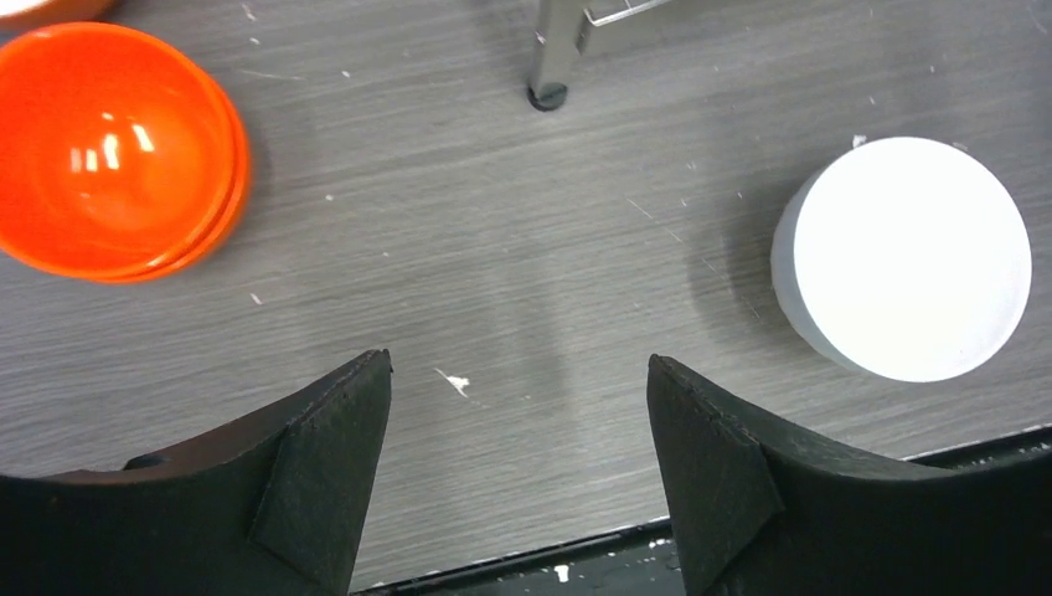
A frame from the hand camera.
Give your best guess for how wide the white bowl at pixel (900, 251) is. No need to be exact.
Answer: 12 cm
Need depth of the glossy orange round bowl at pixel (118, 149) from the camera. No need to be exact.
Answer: 25 cm
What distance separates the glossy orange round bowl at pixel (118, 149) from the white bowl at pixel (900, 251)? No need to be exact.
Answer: 38 cm
